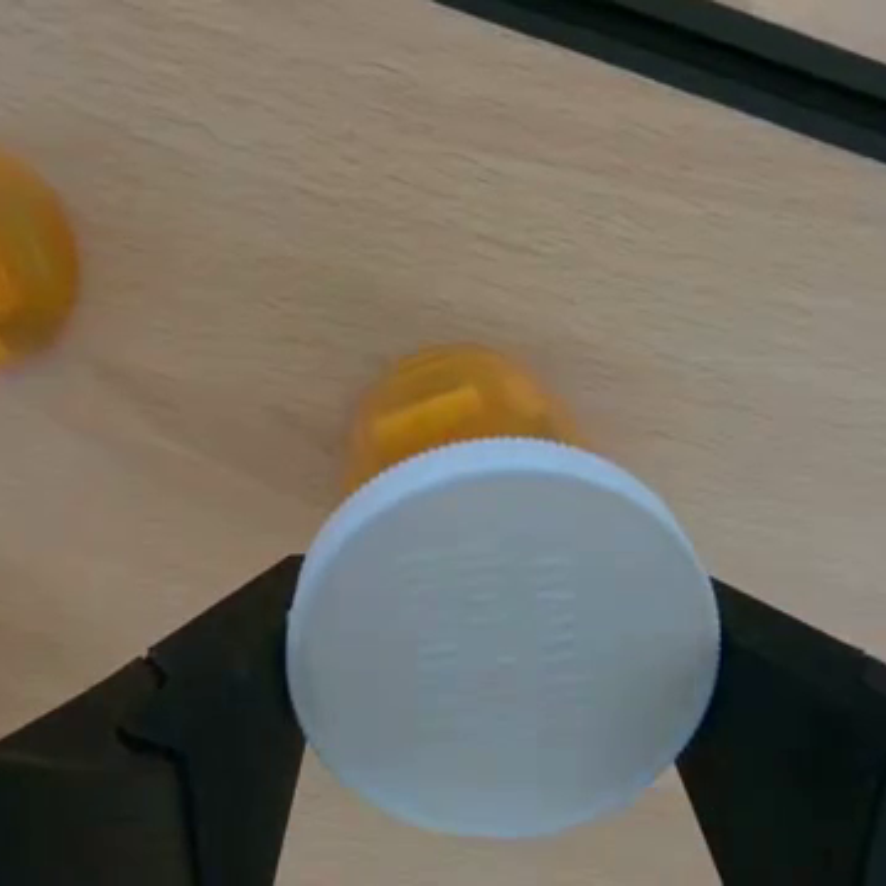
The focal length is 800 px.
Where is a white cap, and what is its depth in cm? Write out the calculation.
Location: (503, 623)
Edges: (289, 637), (719, 637)
Span in the image = 719 - 289 = 430 px
Physical span ≈ 4.3 cm
Depth = focal length * physical span / span in the image = 800 * 4.3 / 430 = 8.0 cm
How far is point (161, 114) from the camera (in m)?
0.134
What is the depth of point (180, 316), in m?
0.141
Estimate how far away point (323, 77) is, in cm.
13.4
